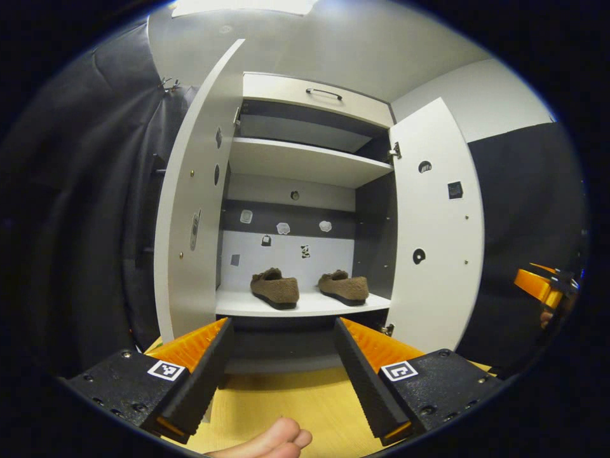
Estimate the camera's range to the shoe cabinet located at x=297, y=191. Answer in metres. Round it.
The camera is 0.72 m from the shoe cabinet located at x=297, y=191.
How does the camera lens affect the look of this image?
The wide fisheye lens bends straight lines and leaves dark, rounded edges around the view.
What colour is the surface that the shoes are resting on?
White
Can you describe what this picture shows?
A black and orange gripper faces an open white cabinet with a pair of brown shoes on a shelf, and part of a bare foot shows at the bottom.
